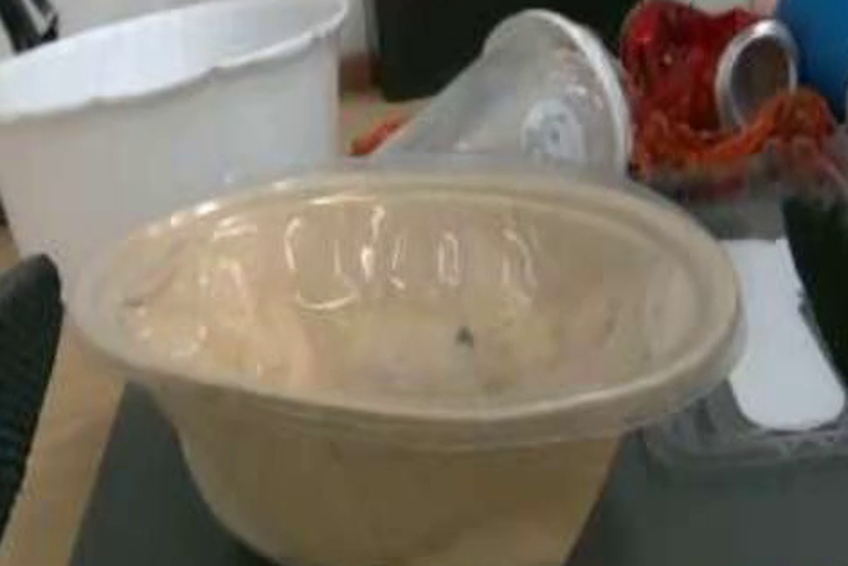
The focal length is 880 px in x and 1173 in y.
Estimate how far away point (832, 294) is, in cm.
11.1
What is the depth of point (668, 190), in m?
0.44
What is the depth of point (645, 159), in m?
0.45
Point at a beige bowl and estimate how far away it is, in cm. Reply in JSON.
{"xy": [400, 363], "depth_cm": 30.5}
